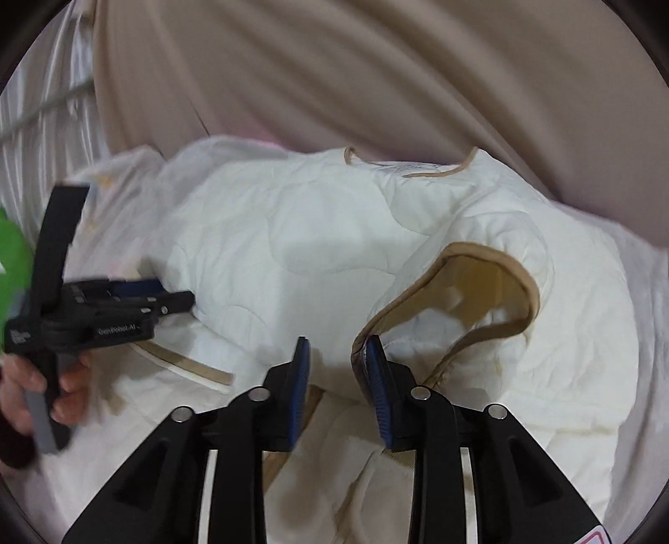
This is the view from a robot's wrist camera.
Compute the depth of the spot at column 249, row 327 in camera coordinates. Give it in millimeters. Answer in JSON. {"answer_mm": 181}
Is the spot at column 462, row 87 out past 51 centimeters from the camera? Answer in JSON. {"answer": false}
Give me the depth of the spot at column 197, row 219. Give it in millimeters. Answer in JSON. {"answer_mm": 262}
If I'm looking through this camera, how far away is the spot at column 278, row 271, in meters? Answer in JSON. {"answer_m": 0.199}
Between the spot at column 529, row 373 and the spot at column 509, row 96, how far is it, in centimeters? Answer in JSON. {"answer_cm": 29.7}
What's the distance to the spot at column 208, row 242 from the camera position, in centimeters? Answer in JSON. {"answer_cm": 23.7}
